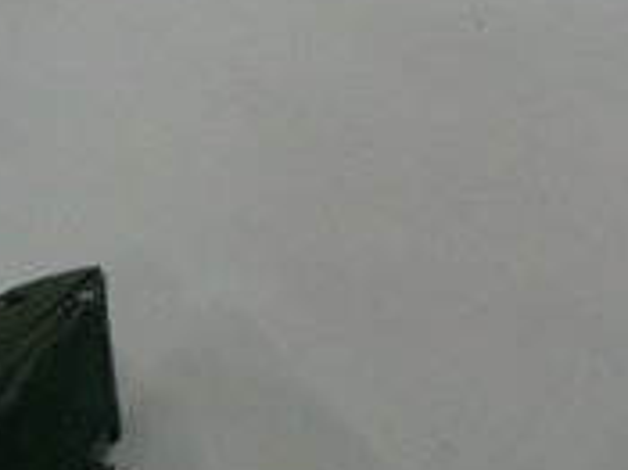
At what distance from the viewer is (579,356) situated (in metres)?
0.112

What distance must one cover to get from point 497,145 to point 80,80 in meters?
0.073

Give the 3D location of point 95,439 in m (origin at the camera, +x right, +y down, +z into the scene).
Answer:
(-0.025, 0.024, 0.092)

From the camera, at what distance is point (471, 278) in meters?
0.119

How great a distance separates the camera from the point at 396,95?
0.446 feet

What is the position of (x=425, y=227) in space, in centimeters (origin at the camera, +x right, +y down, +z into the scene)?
(1.8, -0.1, 12.4)

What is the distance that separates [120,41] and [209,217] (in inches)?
1.62

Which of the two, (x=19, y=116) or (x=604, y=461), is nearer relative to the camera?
(x=604, y=461)

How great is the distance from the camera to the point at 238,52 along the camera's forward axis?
14.2cm

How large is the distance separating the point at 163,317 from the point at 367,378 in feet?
0.103

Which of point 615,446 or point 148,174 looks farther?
point 148,174

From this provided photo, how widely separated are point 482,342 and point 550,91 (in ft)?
0.160

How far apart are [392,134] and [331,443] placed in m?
0.053

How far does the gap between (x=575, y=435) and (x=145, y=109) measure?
8.8 centimetres

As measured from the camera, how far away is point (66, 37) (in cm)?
14.7

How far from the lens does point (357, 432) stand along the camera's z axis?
0.357ft

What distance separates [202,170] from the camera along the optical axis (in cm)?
13.1

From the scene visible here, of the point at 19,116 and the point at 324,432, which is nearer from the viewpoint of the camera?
the point at 324,432

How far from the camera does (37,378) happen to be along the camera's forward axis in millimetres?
75

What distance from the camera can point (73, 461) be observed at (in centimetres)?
8.3

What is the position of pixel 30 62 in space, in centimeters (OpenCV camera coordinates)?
(-5.0, -3.0, 14.4)
